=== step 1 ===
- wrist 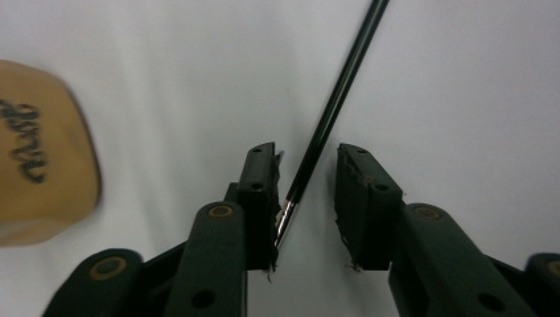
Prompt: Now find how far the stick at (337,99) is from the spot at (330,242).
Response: 5.9 centimetres

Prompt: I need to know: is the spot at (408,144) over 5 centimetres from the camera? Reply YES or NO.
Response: YES

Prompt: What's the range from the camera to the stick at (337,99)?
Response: 11.1 centimetres

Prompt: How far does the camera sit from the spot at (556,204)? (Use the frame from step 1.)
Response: 10.0 centimetres

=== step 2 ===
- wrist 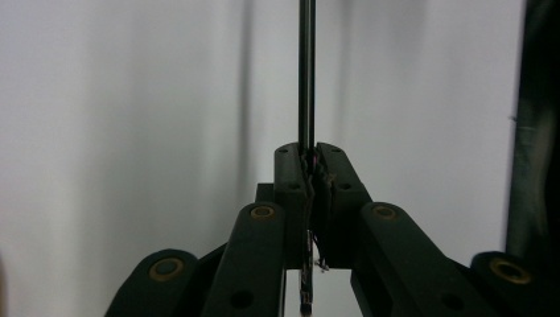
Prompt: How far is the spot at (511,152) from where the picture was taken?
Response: 18.5 centimetres

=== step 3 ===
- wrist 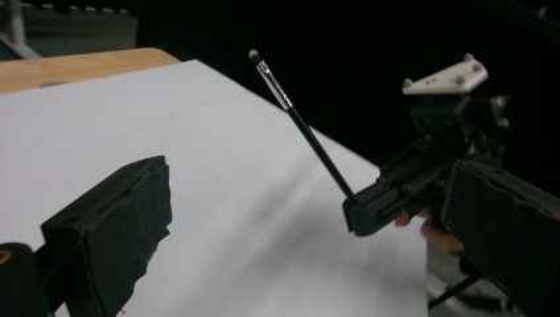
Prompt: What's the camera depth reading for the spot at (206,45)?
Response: 134.3 centimetres

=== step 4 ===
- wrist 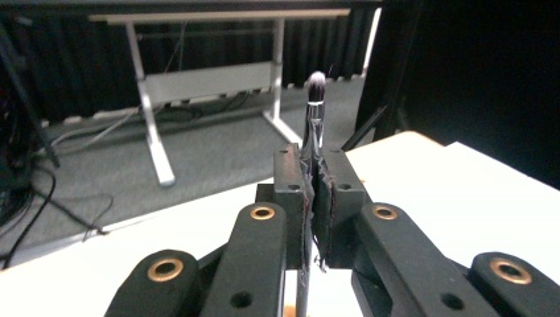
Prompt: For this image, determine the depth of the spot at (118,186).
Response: 132.5 centimetres

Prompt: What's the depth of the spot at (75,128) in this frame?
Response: 171.6 centimetres

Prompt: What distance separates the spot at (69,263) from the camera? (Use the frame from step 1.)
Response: 15.7 centimetres

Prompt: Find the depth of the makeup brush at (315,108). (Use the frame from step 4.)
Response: 9.7 centimetres

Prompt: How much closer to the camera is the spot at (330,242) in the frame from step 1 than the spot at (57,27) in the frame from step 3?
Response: 157.0 centimetres

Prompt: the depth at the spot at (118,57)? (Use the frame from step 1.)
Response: 13.4 centimetres

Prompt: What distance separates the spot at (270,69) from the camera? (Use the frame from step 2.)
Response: 17.5 centimetres

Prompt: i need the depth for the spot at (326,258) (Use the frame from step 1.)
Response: 12.1 centimetres

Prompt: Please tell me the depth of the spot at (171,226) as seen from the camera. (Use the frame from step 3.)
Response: 26.1 centimetres

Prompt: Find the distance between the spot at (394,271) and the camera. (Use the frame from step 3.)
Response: 32.7 centimetres

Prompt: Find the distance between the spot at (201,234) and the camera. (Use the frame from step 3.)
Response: 26.7 centimetres

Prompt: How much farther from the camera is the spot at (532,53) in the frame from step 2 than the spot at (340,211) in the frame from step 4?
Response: 10.4 centimetres

